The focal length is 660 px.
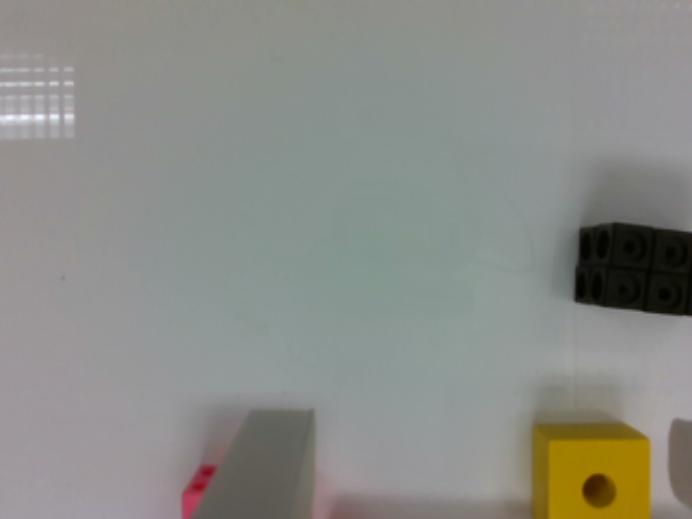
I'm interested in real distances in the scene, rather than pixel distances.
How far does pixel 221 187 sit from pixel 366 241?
0.08 meters

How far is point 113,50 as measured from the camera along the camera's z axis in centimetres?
33.9

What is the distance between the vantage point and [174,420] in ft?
1.12

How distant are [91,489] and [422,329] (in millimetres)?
187

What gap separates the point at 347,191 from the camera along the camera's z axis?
0.34 m

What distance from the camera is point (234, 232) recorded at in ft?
1.12

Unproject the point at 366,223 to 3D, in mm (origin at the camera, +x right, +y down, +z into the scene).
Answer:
(10, -18, 343)

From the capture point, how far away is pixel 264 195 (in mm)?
341

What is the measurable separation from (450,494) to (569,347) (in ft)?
0.32

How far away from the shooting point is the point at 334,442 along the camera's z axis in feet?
1.12

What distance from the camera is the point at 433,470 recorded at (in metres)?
0.34

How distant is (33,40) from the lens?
0.34 meters

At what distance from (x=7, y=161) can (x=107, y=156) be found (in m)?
0.05

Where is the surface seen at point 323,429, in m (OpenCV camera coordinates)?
(-0.012, 0.088, 0.342)

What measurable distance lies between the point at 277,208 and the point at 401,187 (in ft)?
0.21

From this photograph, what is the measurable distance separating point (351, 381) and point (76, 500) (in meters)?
0.15

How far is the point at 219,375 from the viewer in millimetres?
341

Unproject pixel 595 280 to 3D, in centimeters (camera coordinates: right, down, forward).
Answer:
(12.2, 1.1, 32.8)
